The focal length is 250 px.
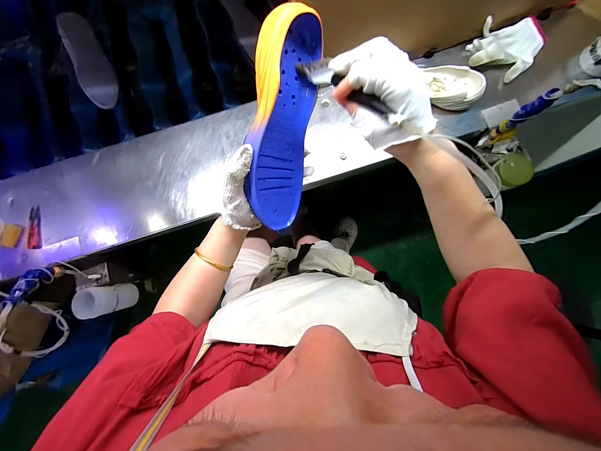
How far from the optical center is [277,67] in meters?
0.273

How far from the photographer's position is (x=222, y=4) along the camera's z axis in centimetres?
62.9

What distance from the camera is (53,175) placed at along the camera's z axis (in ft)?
2.011

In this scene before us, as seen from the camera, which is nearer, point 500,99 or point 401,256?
point 500,99

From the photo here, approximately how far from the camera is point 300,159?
0.369 metres

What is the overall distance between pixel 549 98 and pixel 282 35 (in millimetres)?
474

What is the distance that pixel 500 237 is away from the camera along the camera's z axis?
0.286 m

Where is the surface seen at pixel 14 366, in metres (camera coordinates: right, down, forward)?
(-0.820, 0.404, 0.724)

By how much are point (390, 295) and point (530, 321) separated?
0.122m

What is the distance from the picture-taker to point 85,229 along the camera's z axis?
60.0 centimetres

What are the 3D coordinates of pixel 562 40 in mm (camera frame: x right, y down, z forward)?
(670, -472, 645)

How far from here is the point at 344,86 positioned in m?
0.264

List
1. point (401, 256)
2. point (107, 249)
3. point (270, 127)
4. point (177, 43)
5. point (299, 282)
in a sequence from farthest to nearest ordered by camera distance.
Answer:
point (401, 256) > point (177, 43) > point (107, 249) > point (299, 282) > point (270, 127)

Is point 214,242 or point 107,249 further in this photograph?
point 107,249

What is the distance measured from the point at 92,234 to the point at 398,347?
69.9cm

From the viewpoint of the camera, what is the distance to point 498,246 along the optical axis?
29.0cm

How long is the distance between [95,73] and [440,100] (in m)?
0.837

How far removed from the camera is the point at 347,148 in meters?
0.585

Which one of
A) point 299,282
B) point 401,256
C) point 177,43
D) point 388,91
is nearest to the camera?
point 388,91

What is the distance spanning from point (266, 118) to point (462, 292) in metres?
0.300

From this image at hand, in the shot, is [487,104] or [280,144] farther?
[487,104]

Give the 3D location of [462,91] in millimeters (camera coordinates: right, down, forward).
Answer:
(356, -294, 555)

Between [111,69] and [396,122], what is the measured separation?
77.3 cm
